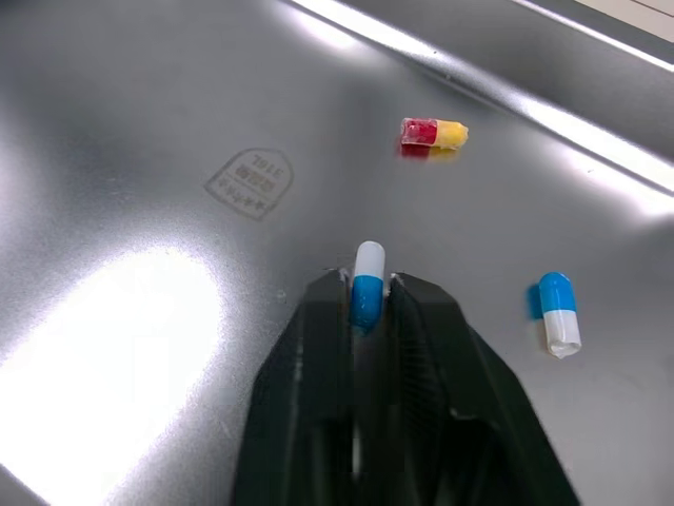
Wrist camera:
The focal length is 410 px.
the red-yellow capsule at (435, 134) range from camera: 12 cm
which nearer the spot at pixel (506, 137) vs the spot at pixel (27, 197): the spot at pixel (27, 197)
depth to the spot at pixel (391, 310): 10 cm
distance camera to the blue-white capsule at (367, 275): 10 cm
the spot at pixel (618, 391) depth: 10 cm
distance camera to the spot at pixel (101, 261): 10 cm
